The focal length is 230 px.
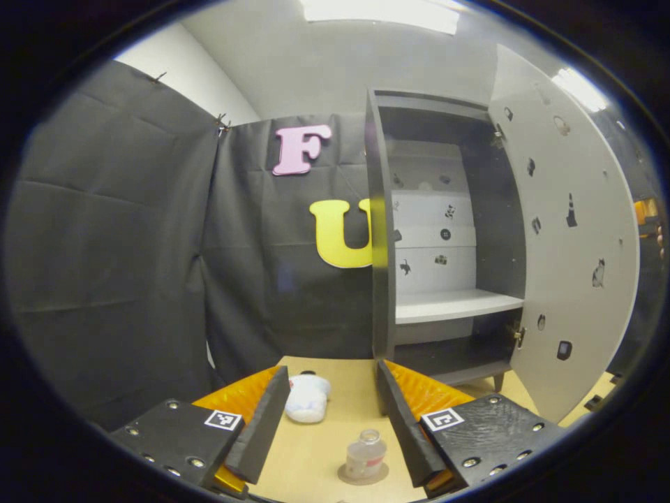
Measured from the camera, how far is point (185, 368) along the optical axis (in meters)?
0.671

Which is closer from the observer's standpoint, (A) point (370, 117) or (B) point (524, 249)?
(B) point (524, 249)

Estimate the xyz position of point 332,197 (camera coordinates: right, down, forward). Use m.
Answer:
(-0.011, -0.283, 0.999)

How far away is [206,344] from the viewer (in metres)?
0.900

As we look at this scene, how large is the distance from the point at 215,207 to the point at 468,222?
115.3 centimetres

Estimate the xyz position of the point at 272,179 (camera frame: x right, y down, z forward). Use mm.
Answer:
(-313, -409, 1039)

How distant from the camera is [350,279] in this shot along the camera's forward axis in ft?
2.968

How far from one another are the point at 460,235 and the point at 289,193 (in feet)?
2.556

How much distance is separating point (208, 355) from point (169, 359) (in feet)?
0.964

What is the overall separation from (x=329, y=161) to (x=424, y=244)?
676 mm

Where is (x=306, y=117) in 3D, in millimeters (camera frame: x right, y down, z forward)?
(-176, -941, 1143)

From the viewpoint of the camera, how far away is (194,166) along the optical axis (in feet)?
3.078

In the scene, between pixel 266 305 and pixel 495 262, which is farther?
pixel 266 305

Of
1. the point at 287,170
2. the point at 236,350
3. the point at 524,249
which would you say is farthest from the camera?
the point at 287,170

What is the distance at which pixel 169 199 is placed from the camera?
77.7 centimetres

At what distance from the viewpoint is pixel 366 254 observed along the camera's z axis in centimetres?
90.3

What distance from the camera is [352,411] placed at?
490 millimetres

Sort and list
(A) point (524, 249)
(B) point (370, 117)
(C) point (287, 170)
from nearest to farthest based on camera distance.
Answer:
(A) point (524, 249) → (B) point (370, 117) → (C) point (287, 170)

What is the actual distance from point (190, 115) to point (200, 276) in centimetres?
103.8

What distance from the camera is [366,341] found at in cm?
86.9

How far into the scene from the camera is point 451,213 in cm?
75.3

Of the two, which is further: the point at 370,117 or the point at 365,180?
the point at 365,180

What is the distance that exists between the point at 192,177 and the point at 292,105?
2380mm
